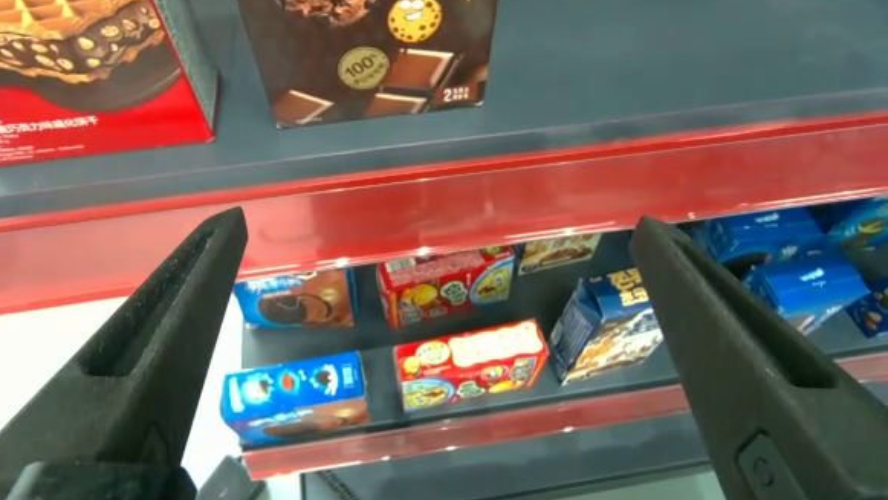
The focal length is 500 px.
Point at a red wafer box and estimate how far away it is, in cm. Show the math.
Location: (485, 361)
Edge pixels: (399, 379), (548, 350)
Apparent size = √((548 - 399)² + (379 - 350)²) = 152 px
True size ≈ 14.6 cm
Distance from the camera = focal length · true size / apparent size = 500 · 14.6 / 152 = 48.0 cm
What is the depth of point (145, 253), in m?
0.189
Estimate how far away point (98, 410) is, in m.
0.071
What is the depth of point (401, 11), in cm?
16.0
